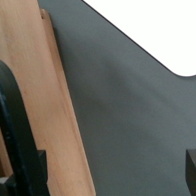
how far from the handle @ (5, 103) are the gripper tips right now
Give it in cm. 7.8 centimetres.
